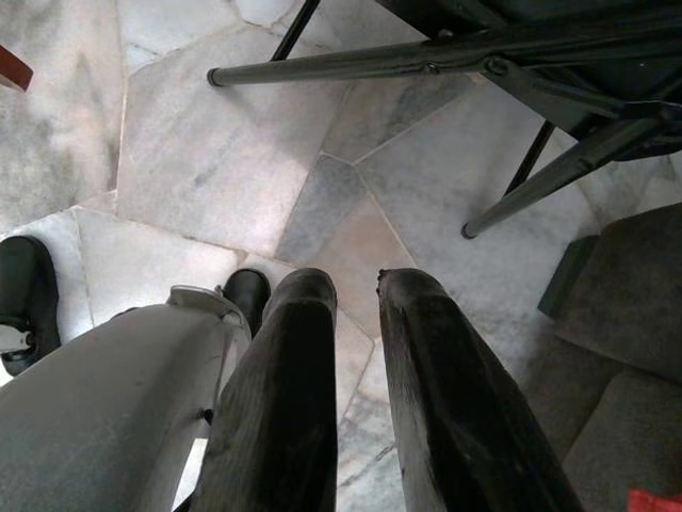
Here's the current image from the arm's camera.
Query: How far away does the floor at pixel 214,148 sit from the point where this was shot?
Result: 0.628 m
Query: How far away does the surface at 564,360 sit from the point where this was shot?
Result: 0.566 m
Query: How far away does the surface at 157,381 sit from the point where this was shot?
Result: 0.174 m
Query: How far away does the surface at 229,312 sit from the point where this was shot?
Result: 0.334 m
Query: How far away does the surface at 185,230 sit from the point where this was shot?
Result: 0.628 m
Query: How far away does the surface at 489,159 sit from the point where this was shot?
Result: 0.678 m
